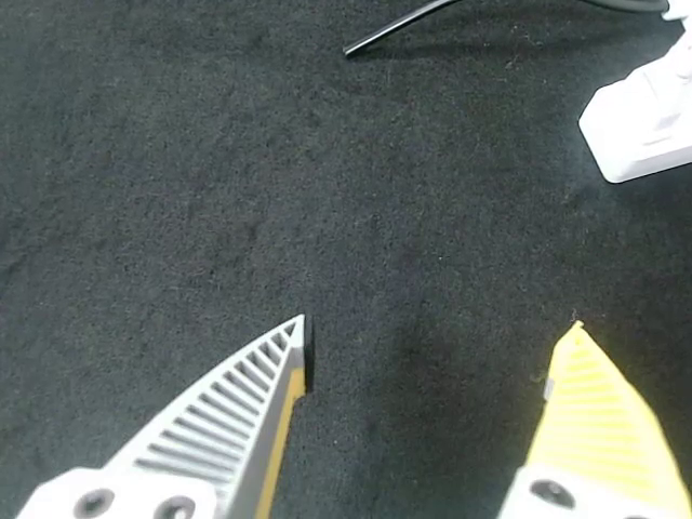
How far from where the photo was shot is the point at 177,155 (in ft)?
0.641

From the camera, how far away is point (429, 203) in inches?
7.04

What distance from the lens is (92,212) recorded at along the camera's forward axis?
7.55 inches

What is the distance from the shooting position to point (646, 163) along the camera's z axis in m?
0.162

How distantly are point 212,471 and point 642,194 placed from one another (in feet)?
0.550

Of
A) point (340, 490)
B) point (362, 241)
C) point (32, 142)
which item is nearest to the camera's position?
point (340, 490)

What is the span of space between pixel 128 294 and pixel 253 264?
4.7 cm

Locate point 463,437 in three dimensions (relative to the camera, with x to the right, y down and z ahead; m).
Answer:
(0.041, 0.058, 0.156)

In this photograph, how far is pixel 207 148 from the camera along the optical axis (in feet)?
0.639

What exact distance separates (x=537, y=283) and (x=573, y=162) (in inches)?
1.88

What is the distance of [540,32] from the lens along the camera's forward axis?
0.642 feet

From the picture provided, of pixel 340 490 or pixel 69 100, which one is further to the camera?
pixel 69 100

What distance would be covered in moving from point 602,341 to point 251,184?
0.134m

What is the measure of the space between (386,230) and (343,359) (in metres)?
0.048

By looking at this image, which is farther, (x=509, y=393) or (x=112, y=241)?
(x=112, y=241)

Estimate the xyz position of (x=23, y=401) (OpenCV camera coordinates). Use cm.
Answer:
(-10.9, 5.2, 17.3)

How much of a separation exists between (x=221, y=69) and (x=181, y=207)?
0.062m

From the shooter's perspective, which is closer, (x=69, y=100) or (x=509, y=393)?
(x=509, y=393)

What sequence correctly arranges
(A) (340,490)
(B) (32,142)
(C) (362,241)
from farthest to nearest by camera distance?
1. (B) (32,142)
2. (C) (362,241)
3. (A) (340,490)

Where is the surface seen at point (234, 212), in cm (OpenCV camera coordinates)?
(-3.8, -1.5, 18.6)

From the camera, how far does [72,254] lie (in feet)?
0.615

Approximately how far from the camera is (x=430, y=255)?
173 millimetres

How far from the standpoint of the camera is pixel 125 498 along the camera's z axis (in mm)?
71
